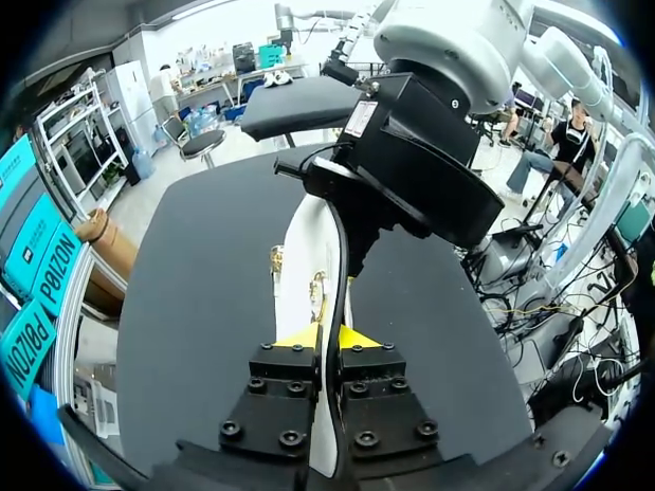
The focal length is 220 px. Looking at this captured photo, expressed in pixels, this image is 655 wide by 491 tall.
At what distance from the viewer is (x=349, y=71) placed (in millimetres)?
97

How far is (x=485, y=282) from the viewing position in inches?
37.27

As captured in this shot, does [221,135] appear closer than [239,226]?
No

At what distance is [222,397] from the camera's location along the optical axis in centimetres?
23.5

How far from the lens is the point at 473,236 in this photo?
0.265ft

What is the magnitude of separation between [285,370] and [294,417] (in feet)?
0.069

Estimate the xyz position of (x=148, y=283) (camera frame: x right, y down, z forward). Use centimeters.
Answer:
(-38.0, 8.0, 35.9)

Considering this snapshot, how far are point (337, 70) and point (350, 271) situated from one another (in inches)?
5.83

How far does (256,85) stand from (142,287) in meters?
4.298

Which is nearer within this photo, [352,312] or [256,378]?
[256,378]

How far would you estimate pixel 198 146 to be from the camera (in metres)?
1.235

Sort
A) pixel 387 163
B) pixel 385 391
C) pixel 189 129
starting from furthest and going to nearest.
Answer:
pixel 189 129
pixel 387 163
pixel 385 391

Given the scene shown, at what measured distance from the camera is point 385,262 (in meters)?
0.365

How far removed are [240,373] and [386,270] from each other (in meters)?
0.275

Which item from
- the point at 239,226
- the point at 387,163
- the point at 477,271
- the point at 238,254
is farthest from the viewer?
the point at 477,271

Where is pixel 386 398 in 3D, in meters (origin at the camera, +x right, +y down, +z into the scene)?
(0.020, 0.053, 0.062)

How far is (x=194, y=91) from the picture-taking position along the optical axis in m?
2.967

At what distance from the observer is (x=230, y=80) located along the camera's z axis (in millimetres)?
3072

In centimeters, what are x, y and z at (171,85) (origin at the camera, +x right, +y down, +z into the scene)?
(-324.6, -333.5, 288.1)

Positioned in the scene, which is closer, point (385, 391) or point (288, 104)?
point (385, 391)

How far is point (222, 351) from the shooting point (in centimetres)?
28.0

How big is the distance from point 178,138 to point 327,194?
67.35 inches

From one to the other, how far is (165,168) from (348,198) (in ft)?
11.308
